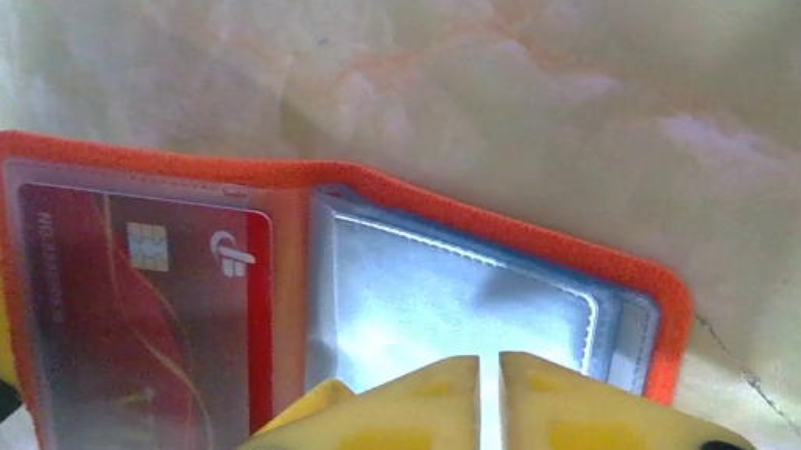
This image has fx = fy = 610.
<question>Suppose the arm on whichever side of the frame is closer handles the card holder near (153, 210). Is that the left-side arm?</question>
<answer>Yes</answer>
<question>Looking at this photo directly, which side of the picture is the card holder near (153, 210) on, right or left?</question>
<answer>Left</answer>
